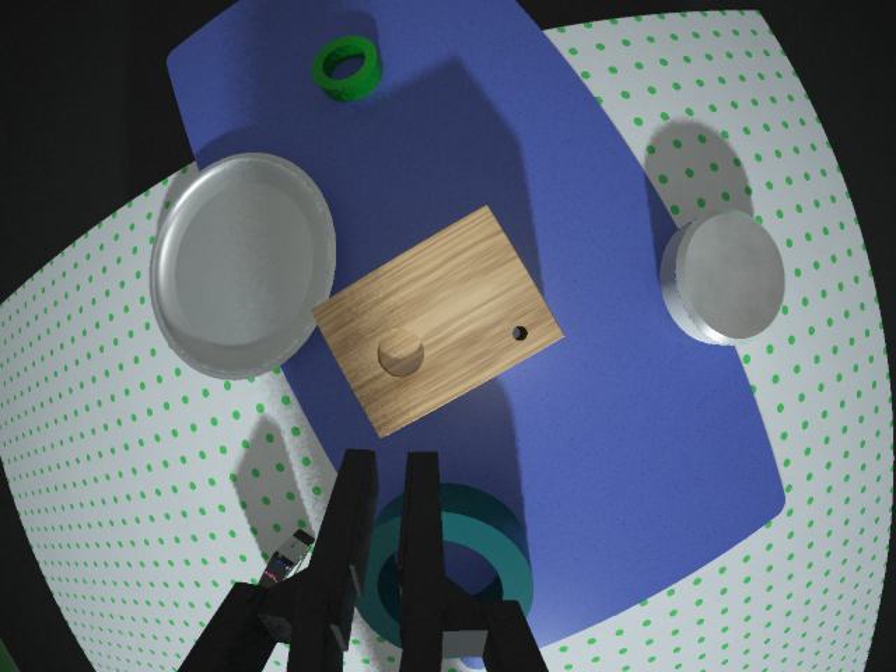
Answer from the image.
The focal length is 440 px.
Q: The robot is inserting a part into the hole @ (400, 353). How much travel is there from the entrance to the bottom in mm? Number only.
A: 4
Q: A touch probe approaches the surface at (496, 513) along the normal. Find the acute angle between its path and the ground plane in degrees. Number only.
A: 0
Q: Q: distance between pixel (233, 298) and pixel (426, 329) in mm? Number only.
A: 162
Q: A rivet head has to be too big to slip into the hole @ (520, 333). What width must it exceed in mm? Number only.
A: 7
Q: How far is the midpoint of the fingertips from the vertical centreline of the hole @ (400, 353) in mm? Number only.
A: 34
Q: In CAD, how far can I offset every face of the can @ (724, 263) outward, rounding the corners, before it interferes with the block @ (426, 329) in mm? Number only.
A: 79
